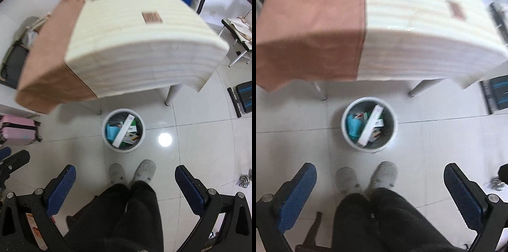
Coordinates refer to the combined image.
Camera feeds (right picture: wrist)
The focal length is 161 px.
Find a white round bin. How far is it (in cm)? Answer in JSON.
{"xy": [344, 134], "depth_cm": 68.7}
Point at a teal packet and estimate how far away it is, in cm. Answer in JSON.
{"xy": [352, 124], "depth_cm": 75.9}
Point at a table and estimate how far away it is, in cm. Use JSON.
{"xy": [417, 26], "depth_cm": 29.3}
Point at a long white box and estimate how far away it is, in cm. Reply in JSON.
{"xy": [370, 124], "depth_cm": 74.0}
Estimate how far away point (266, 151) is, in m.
0.826
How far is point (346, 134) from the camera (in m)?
0.690
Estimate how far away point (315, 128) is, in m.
0.913
